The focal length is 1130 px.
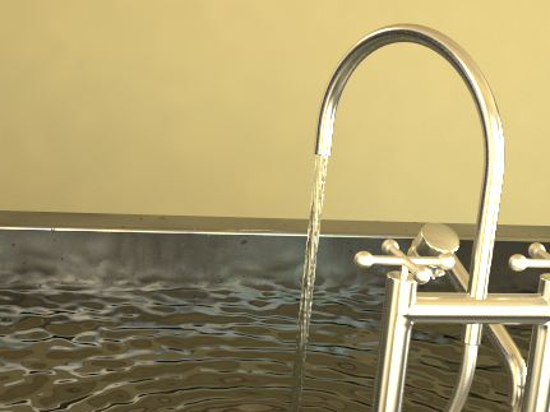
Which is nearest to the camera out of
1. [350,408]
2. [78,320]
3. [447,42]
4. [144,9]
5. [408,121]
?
[447,42]

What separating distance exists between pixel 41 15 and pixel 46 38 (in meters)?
0.09

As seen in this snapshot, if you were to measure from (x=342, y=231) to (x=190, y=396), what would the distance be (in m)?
0.59

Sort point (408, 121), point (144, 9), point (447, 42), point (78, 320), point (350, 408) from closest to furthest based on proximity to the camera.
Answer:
point (447, 42) < point (350, 408) < point (78, 320) < point (144, 9) < point (408, 121)

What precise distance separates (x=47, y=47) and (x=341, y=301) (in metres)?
2.47

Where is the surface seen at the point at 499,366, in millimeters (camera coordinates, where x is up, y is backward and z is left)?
(-256, -1834, -359)

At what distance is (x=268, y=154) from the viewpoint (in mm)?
4538

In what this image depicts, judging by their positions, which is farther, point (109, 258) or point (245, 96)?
point (245, 96)

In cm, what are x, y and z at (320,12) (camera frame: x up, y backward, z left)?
(77, -443, -18)

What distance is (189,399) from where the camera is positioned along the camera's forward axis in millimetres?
1596

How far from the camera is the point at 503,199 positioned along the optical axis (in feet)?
15.9

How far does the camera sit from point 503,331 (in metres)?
1.22

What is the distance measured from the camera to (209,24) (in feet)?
14.2

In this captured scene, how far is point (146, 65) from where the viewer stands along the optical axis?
4.32 m

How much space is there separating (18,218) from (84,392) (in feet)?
1.58

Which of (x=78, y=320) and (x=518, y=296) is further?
(x=78, y=320)

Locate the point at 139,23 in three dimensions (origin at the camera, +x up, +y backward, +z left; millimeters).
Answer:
(694, -4268, 515)

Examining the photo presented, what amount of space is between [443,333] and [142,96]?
2.59 meters

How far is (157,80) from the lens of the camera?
4345mm

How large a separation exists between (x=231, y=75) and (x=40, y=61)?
2.42 ft

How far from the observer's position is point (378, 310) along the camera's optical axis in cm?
205

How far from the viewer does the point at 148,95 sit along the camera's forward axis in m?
4.35
